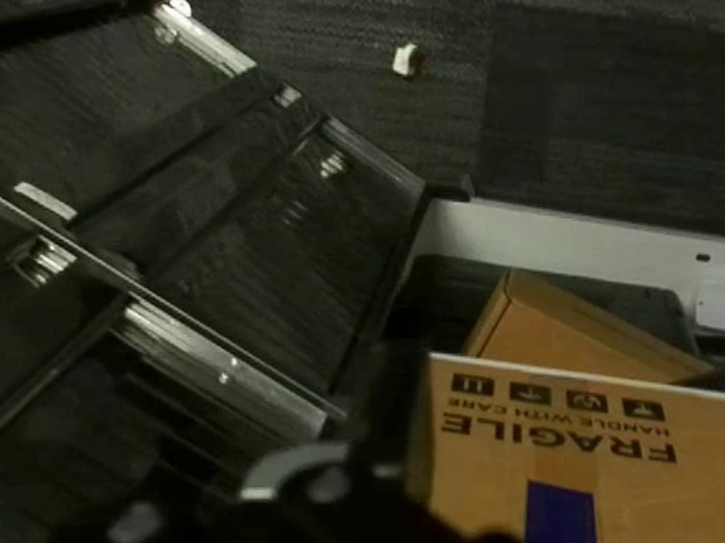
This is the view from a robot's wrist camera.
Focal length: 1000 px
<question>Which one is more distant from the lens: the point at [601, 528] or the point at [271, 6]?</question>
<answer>point at [271, 6]</answer>
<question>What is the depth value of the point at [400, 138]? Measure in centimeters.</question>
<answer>150</answer>
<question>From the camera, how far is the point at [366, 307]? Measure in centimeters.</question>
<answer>82</answer>
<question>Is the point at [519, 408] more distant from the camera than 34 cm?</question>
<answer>Yes</answer>
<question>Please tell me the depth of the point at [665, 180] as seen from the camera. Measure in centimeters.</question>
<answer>143</answer>
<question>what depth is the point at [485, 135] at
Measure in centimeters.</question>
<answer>147</answer>
